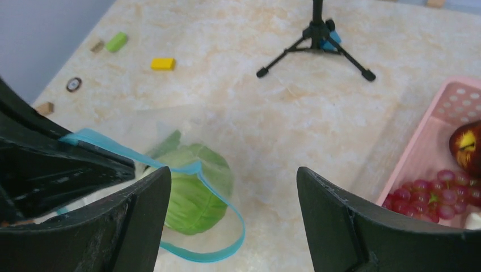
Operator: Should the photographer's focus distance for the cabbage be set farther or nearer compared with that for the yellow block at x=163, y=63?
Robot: Nearer
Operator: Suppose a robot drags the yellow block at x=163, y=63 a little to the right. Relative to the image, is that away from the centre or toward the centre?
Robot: Toward the centre
